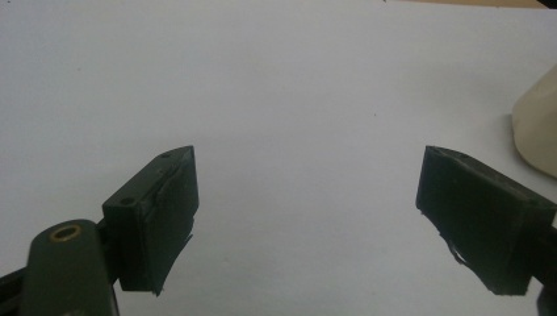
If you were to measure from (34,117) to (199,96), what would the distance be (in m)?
0.095

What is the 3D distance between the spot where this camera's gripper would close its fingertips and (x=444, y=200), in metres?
0.049

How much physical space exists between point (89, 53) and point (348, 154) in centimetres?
19.9

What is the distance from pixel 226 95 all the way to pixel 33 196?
123 millimetres

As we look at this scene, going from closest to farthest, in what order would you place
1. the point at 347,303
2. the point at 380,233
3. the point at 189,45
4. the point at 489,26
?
the point at 347,303 → the point at 380,233 → the point at 189,45 → the point at 489,26

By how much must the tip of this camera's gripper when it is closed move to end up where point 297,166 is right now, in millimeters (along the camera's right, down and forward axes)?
(2, -1, 62)

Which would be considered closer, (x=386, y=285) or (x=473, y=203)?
(x=473, y=203)

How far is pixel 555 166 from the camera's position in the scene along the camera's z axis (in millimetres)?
196

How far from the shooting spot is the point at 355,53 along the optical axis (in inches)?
10.58

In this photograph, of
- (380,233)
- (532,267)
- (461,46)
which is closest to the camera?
(532,267)

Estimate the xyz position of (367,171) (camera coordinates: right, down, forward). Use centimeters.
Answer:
(5.7, 0.9, 18.1)

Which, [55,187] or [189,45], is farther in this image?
[189,45]

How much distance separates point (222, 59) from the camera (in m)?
0.227

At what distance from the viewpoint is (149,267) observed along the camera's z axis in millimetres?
67

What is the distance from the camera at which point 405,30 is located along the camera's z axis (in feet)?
1.045

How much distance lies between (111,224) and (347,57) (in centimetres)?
24.7

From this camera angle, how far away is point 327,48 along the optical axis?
0.266 meters

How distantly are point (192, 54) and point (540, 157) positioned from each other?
0.267m

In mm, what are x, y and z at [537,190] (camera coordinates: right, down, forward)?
(182, 23, 197)

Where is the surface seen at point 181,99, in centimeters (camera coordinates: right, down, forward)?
(-6.5, -3.9, 19.3)

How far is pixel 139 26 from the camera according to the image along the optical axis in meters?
0.236

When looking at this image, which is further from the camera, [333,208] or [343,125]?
[343,125]

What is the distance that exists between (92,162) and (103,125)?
0.089ft

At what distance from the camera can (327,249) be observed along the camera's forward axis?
0.476 feet

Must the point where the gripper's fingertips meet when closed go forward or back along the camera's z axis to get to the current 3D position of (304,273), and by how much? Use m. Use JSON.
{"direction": "forward", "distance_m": 0.023}

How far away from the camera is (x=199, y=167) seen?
162mm

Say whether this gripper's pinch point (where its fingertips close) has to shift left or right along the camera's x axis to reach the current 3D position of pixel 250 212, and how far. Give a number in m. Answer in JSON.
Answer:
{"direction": "left", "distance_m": 0.025}
